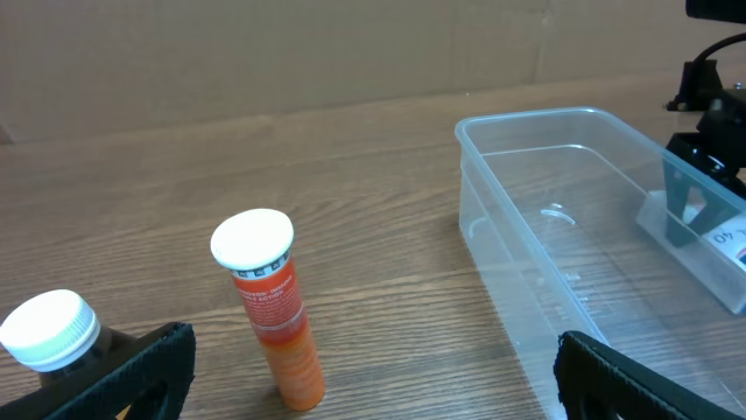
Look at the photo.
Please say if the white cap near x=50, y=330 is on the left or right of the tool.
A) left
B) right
A
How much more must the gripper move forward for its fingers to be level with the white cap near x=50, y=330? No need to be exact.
5 cm.
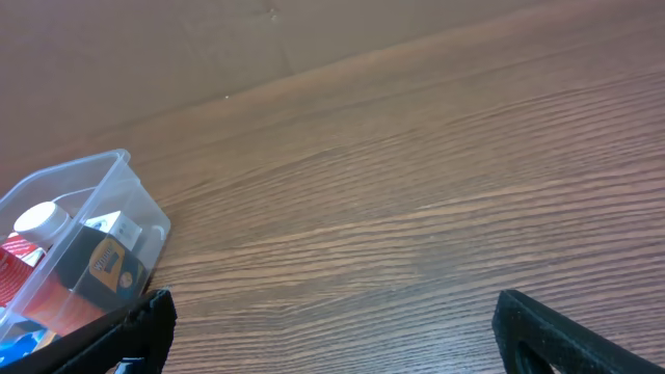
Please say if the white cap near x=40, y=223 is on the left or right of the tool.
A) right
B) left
B
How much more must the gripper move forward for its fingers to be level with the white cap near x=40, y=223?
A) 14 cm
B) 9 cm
A
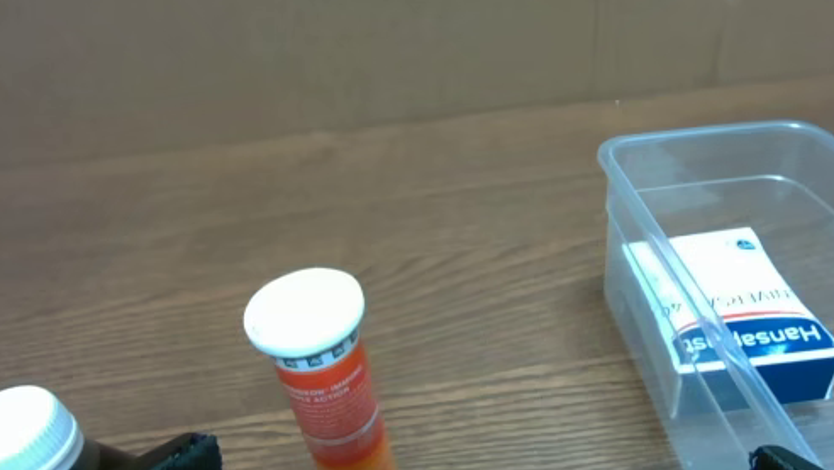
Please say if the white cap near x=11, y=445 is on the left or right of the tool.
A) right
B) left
B
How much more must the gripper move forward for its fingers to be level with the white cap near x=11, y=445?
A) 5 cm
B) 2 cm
A
